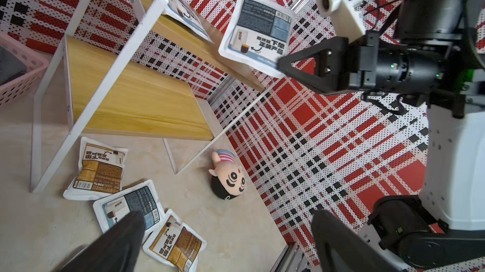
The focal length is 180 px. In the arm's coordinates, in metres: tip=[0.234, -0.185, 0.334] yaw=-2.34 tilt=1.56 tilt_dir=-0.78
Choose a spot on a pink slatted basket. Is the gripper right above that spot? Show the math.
Pink slatted basket: at (14, 88)
Spot straight below the gripper: below the image
Gap right in the image ≈ -0.265 m
Gap up in the image ≈ 0.240 m
Image right, in the arm's axes = (cos(yaw), sin(yaw)) = (cos(-2.34), sin(-2.34)) = (-0.696, -0.718)
Image up, in the arm's axes = (-sin(yaw), cos(yaw)) = (0.718, -0.696)
Move = gap right * image right + gap up * image up = -0.265 * (-0.696, -0.718) + 0.240 * (0.718, -0.696) = (0.357, 0.023) m
New position = tip + move = (0.234, -0.185) + (0.357, 0.023) = (0.591, -0.162) m
Distance to move = sqrt(0.357^2 + 0.023^2) = 0.358 m
Lined up (within 0.02 m)? 0.358 >= 0.02, so no
